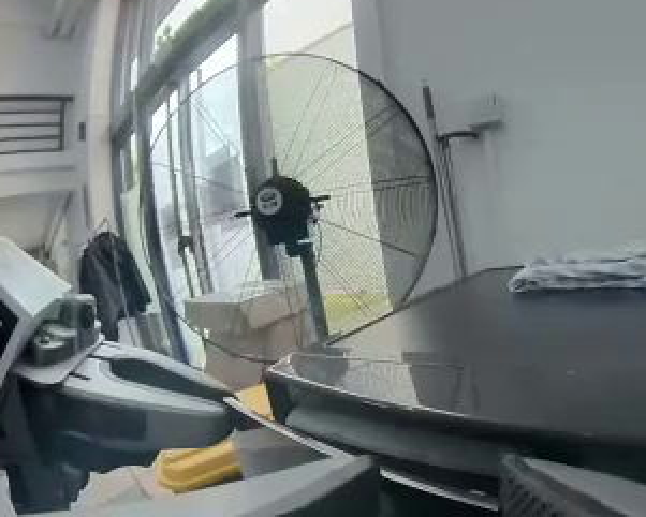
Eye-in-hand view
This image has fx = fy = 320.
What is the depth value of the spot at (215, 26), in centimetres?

224.4

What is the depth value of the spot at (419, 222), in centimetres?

93.4

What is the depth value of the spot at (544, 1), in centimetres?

64.4

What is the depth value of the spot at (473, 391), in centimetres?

12.3

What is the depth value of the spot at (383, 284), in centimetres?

107.6

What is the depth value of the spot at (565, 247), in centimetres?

68.2

